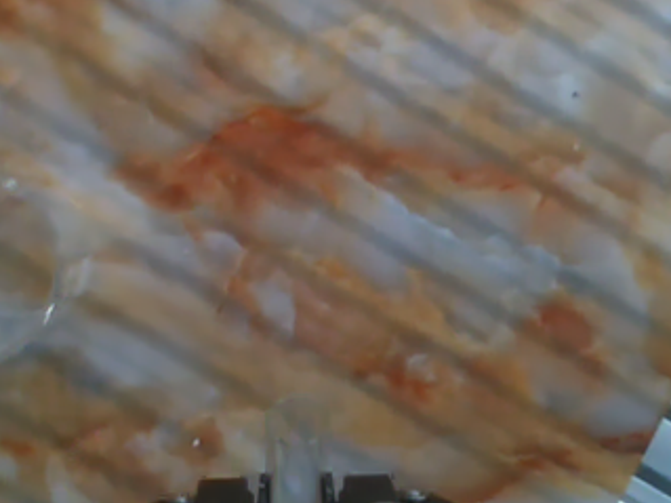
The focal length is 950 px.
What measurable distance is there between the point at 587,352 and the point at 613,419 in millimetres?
44

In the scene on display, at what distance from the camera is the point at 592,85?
58.1cm

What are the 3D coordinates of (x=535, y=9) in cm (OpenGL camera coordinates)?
(12.1, 14.7, -57.6)

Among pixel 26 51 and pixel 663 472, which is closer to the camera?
pixel 26 51

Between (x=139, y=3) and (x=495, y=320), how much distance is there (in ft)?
0.939

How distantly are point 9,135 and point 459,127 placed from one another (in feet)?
0.881

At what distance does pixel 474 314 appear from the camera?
58.1 centimetres

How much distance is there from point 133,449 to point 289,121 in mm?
218

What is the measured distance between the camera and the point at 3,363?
0.562 meters

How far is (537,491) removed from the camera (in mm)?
589

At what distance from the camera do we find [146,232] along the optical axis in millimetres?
565

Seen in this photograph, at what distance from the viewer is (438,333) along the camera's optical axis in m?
0.580

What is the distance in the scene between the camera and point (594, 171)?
0.583 metres

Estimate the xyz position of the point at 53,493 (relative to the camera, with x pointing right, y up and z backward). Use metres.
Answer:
(-0.168, -0.144, -0.568)

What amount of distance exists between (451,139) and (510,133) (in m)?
0.036

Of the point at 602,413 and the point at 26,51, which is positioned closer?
the point at 26,51

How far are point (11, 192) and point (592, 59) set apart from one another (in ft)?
1.173

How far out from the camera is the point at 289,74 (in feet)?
1.858

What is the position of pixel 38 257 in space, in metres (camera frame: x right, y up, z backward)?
(-0.176, -0.004, -0.561)

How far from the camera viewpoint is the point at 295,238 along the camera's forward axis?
571 millimetres
